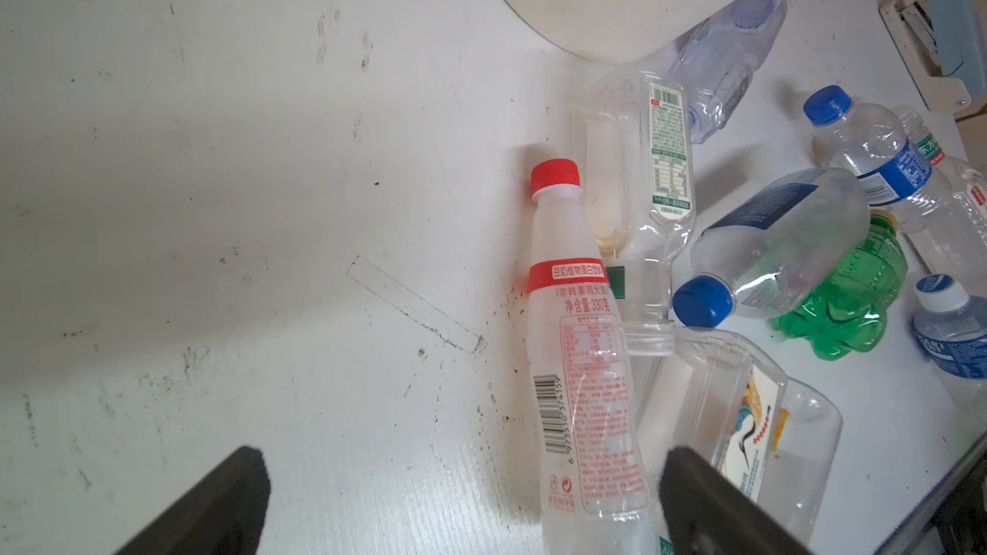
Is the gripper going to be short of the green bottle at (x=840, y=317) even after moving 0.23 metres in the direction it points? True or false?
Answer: False.
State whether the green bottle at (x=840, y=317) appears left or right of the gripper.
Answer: Right.
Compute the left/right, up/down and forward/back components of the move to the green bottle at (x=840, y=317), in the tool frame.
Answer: 0.277 metres right, 0.096 metres down and 0.180 metres forward.
